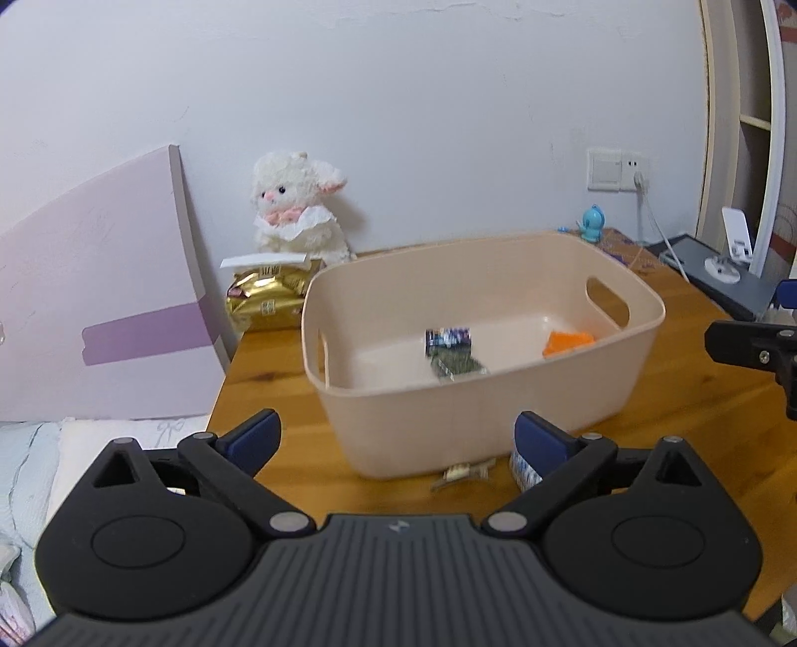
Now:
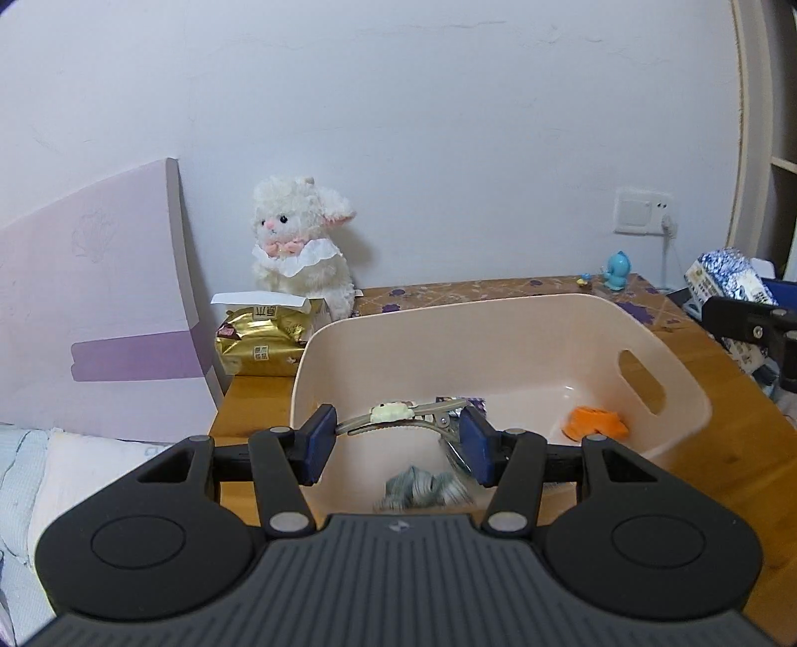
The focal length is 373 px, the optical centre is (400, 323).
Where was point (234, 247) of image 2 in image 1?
[235, 223]
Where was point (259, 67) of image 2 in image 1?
[251, 58]
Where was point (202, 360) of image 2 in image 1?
[210, 329]
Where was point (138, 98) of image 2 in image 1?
[138, 93]
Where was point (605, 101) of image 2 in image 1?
[571, 70]
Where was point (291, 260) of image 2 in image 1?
[290, 226]
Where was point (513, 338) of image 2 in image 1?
[492, 273]
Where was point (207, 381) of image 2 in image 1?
[216, 349]
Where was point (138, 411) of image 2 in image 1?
[149, 387]
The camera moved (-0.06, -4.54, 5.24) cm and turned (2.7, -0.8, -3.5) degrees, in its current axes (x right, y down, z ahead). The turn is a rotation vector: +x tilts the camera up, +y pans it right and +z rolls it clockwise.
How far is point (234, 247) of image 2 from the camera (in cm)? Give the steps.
Match in image 1: (235, 223)
Lens distortion: too large to triangulate
Depth ≈ 59.9 cm
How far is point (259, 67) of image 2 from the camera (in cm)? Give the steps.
Match in image 1: (251, 58)
Lens distortion: too large to triangulate
Depth ≈ 44.9 cm
